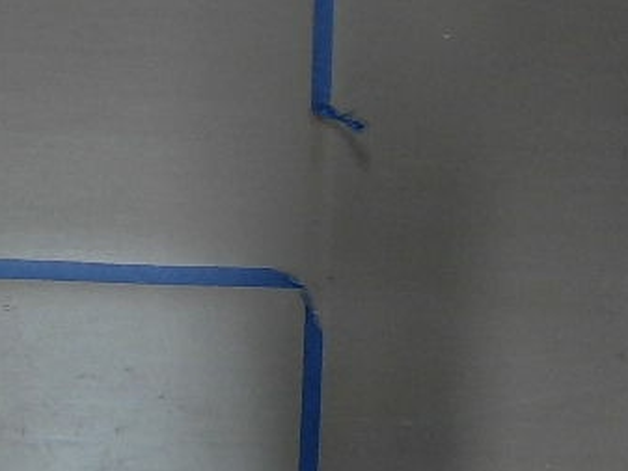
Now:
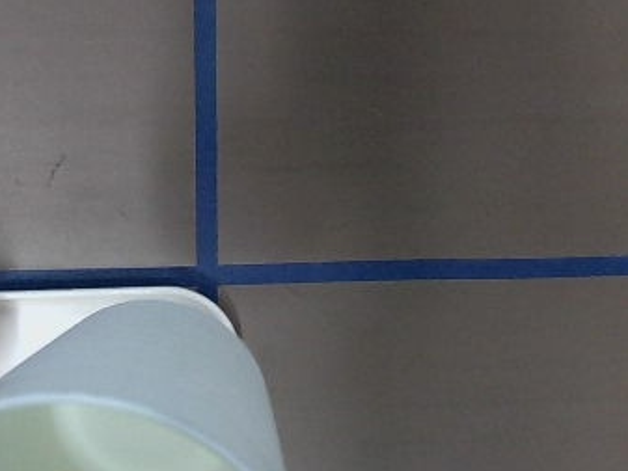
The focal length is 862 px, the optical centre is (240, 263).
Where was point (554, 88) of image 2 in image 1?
[175, 106]
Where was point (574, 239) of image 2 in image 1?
[201, 249]
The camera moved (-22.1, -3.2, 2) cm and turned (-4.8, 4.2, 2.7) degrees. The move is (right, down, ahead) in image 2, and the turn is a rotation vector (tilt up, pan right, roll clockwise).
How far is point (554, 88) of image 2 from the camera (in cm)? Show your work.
Match in image 1: (175, 106)
Lens distortion: small
Corrected for the turn = (175, 106) rotated by (4.8, -4.2, -2.7) degrees = (100, 33)
Parallax in x = 100 − 554 = -454 px
Pixels from centre = 100 − 240 = -140 px
Depth = (focal length × move right − pixels from centre × move ahead) ÷ parallax = (862 × (-22.1) − (-140) × 2) ÷ (-454) = (-19050.2 − (-280)) ÷ (-454) = -18770.2 ÷ (-454) = 41.3 cm
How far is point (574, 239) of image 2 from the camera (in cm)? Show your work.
Match in image 1: (201, 249)
Lens distortion: small
Corrected for the turn = (201, 249) rotated by (4.8, -4.2, -2.7) degrees = (135, 180)
Parallax in x = 135 − 574 = -439 px
Pixels from centre = 135 − 240 = -105 px
Depth = (focal length × move right − pixels from centre × move ahead) ÷ parallax = (862 × (-22.1) − (-105) × 2) ÷ (-439) = (-19050.2 − (-210)) ÷ (-439) = -18840.2 ÷ (-439) = 42.9 cm
